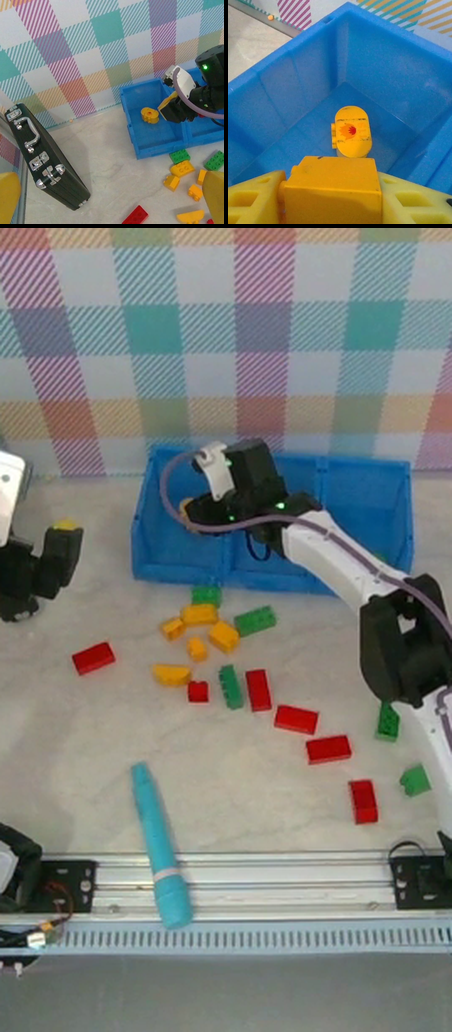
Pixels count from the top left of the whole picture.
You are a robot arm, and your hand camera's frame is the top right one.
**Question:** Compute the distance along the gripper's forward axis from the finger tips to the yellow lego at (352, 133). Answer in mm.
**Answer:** 105 mm more.

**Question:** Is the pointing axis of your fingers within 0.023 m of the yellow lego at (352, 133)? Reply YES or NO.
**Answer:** NO

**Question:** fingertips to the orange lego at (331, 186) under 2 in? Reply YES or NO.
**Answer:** YES

